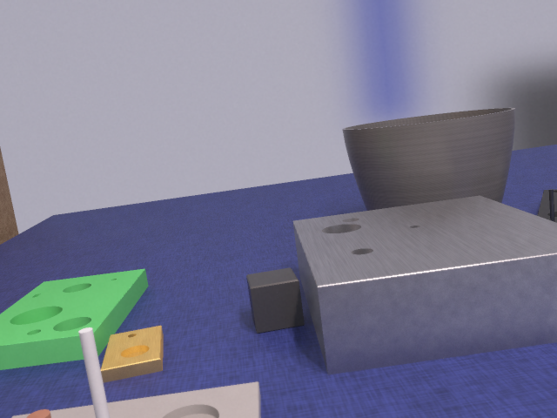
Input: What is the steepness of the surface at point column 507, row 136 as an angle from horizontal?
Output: 81°
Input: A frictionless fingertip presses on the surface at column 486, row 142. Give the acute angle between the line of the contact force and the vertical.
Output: 82°
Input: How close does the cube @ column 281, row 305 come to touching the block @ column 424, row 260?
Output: 0.007 m
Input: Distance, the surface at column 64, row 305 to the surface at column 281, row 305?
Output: 0.201 m
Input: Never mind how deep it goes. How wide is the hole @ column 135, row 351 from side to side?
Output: 0.020 m
